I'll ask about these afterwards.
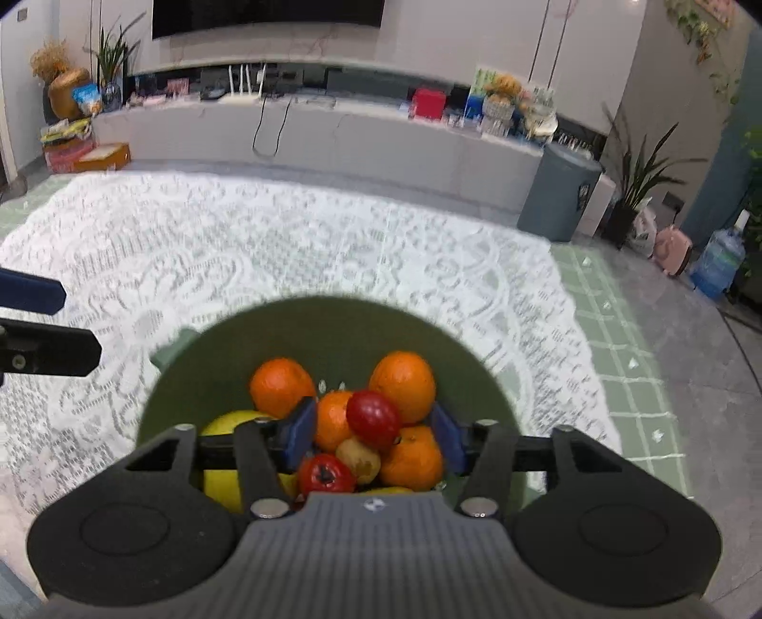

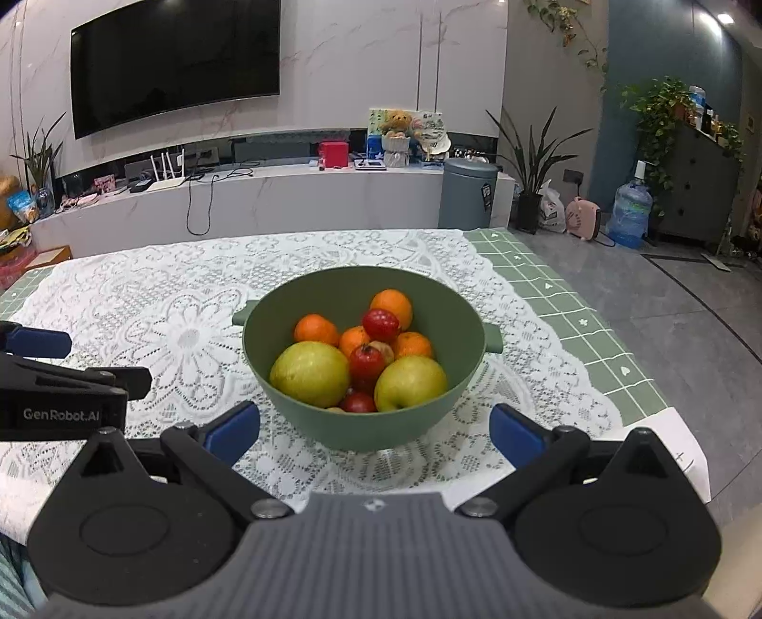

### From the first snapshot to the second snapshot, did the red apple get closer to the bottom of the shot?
no

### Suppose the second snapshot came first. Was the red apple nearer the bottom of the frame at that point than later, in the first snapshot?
no

